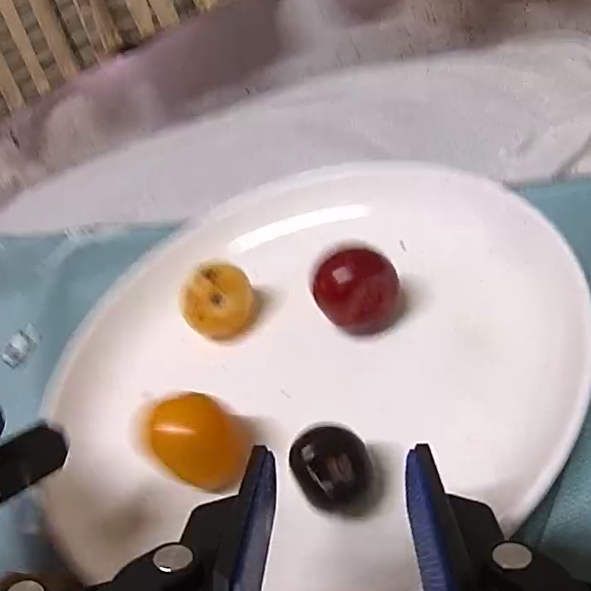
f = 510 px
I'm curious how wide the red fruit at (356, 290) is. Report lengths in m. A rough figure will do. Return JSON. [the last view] {"value_m": 0.04}
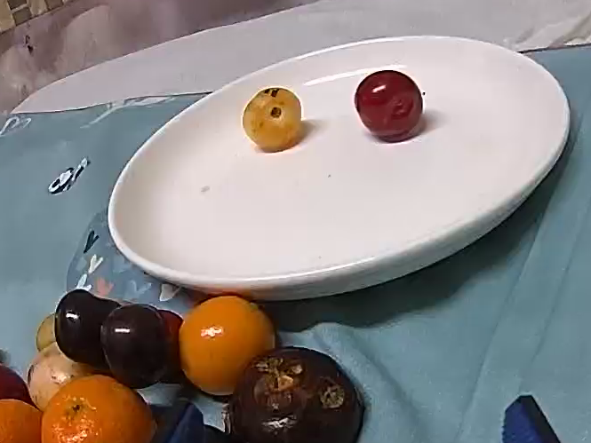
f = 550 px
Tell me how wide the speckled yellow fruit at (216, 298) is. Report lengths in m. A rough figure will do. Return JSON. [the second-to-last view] {"value_m": 0.04}
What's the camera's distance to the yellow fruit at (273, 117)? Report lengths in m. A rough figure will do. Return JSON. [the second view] {"value_m": 0.33}
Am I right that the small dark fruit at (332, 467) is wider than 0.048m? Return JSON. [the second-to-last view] {"value": false}
